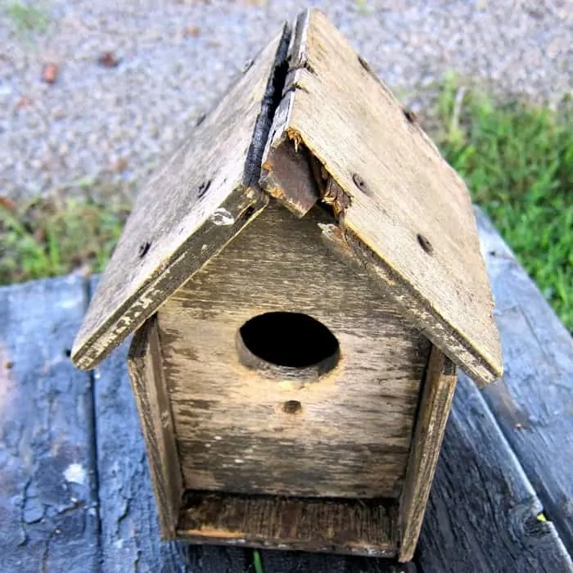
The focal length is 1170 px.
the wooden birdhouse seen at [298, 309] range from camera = 458 millimetres
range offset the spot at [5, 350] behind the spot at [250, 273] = 191 millimetres
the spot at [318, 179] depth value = 400 millimetres
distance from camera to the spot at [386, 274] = 408 millimetres
